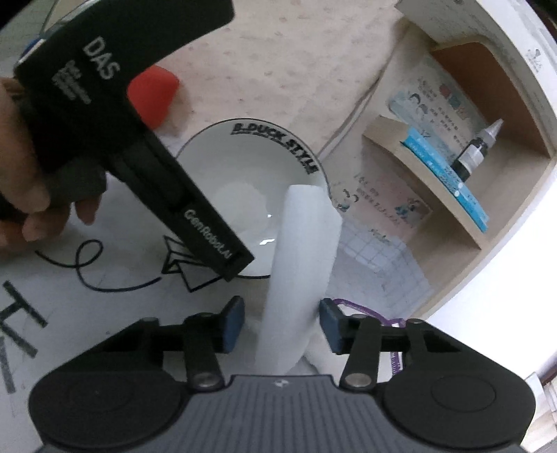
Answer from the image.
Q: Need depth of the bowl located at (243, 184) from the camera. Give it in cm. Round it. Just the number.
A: 21
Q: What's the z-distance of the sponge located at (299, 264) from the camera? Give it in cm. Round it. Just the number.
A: 12
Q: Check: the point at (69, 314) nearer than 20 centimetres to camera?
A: yes
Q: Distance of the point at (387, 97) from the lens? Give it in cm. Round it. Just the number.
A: 25
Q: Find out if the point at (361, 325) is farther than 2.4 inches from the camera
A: yes
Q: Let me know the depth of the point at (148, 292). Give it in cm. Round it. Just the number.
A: 14
